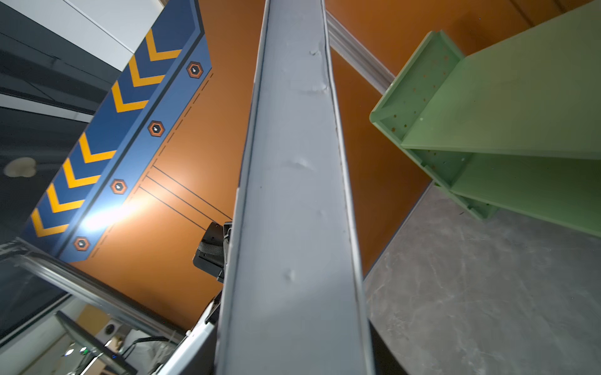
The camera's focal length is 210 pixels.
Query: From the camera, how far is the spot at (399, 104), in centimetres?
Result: Close to 42.2cm.
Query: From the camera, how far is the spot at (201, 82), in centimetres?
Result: Close to 62.2cm.
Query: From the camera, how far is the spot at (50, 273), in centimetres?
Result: Close to 60.1cm.
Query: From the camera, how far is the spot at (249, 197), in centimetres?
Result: Close to 8.0cm.
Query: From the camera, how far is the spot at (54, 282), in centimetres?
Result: Close to 60.4cm.
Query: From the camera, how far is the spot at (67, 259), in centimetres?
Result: Close to 62.8cm.
